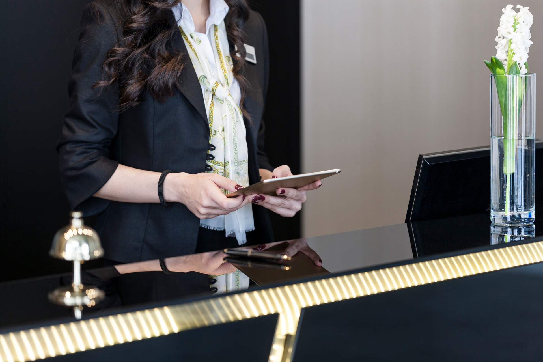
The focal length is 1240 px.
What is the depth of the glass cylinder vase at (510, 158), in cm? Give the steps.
Opposite edges: (512, 74), (512, 226)
Physical span ~ 30.6 cm
Apparent span = 226 - 74 = 152 px
Depth = focal length * physical span / apparent span = 1240 * 30.6 / 152 = 249.6 cm
